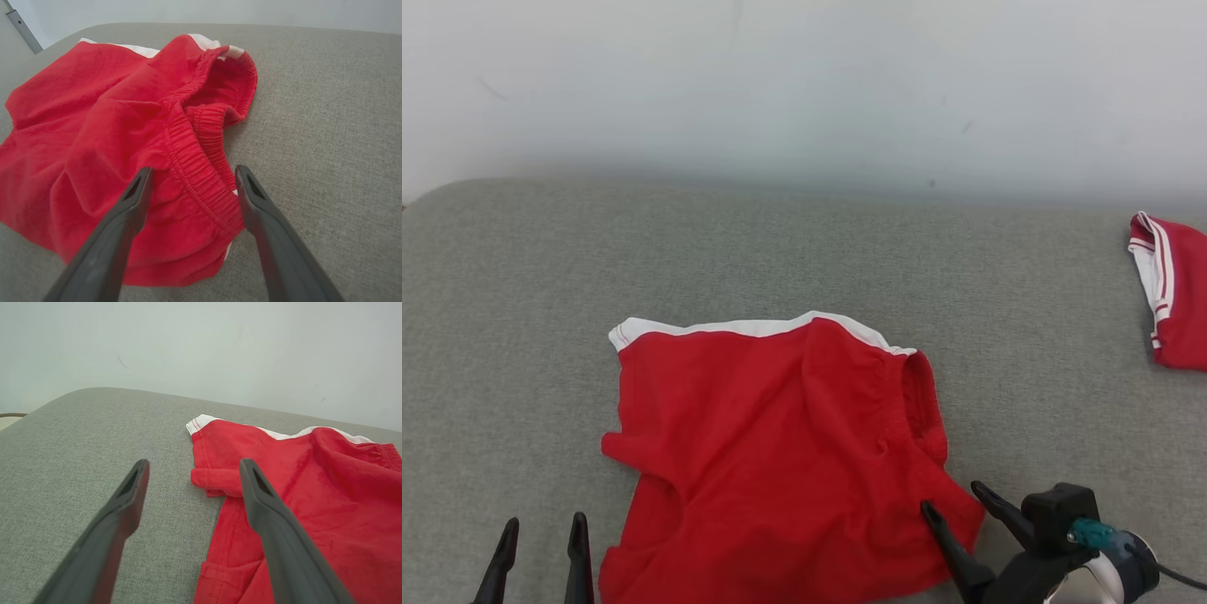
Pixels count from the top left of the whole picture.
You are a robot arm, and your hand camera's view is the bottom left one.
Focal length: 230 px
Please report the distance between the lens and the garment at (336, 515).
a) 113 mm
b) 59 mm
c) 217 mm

c

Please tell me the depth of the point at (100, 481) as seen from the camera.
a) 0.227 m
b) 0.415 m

a

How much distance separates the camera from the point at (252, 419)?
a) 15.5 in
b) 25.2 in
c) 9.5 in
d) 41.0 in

a

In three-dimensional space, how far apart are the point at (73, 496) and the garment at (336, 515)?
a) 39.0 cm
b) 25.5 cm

b

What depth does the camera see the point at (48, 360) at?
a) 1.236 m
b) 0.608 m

b

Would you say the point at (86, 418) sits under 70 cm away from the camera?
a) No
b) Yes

b

